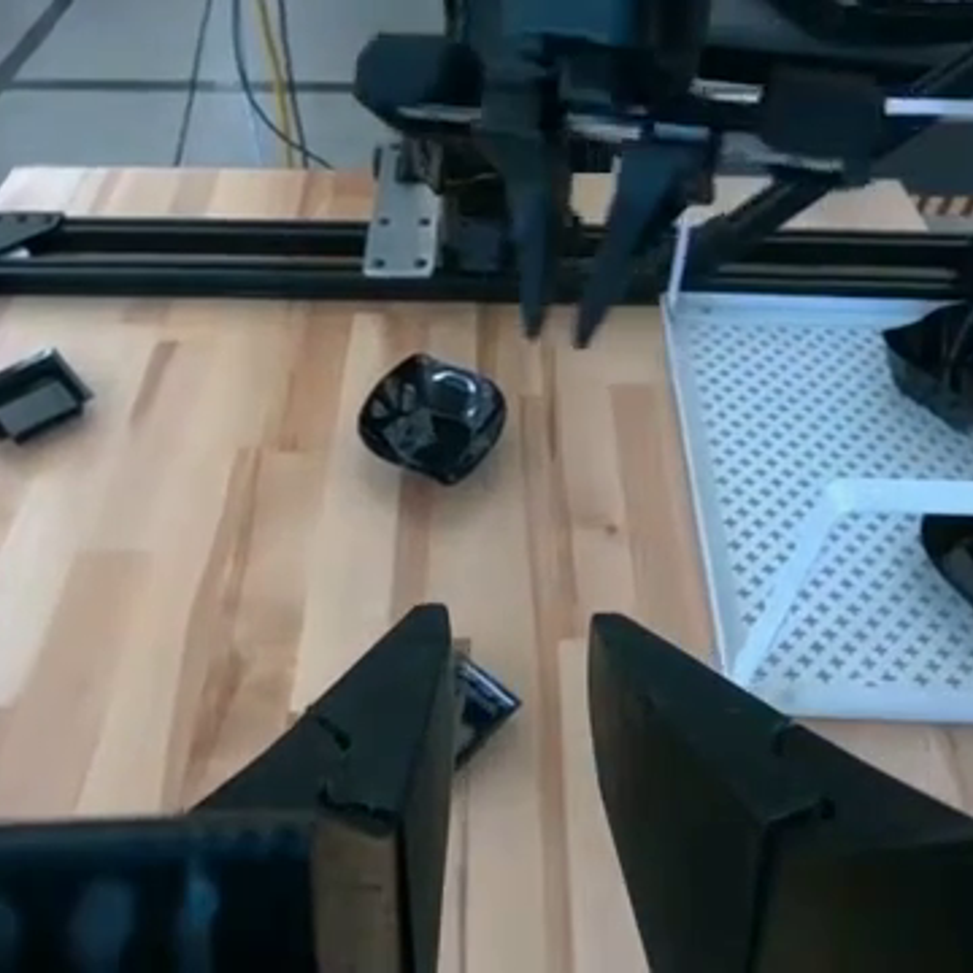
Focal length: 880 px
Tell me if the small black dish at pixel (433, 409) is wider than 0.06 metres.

yes

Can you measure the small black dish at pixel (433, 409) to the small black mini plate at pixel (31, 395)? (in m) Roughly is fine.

0.26 metres

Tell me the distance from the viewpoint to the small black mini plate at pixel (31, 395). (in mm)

551 millimetres

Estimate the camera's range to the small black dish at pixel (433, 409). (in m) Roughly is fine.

0.52 metres

